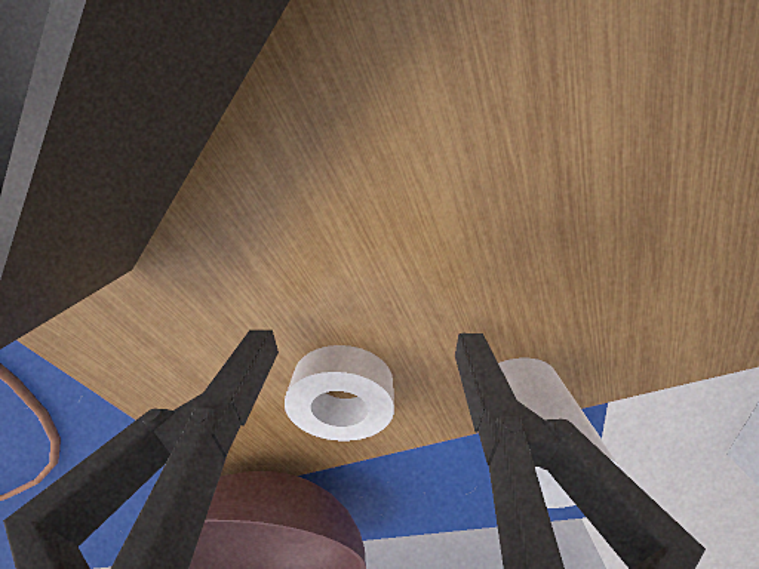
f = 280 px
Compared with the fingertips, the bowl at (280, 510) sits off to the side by 5.5 cm to the left.
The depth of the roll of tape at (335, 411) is 17.1 cm.
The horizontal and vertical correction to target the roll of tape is 2.1 cm to the left and 6.8 cm down.
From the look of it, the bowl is 17.4 cm from the camera.
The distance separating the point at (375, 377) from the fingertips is 3.1 cm.
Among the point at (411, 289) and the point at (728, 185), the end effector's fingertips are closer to the point at (411, 289).
